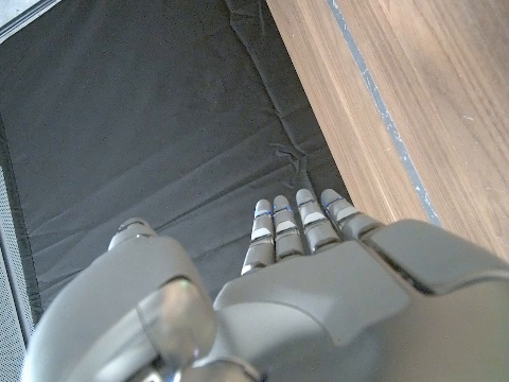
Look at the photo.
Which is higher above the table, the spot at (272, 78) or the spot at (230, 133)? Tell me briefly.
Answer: It's the spot at (230, 133).
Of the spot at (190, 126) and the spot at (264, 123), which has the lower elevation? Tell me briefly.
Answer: The spot at (264, 123) is lower.
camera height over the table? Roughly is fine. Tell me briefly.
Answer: The camera is at 0.17 m.
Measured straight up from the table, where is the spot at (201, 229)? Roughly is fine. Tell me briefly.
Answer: Its height is 0.36 m.
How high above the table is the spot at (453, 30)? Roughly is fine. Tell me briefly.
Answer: It's 0.00 m up.
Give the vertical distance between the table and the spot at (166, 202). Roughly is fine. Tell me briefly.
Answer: Its height is 0.42 m.
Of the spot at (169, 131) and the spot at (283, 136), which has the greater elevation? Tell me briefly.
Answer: It's the spot at (169, 131).
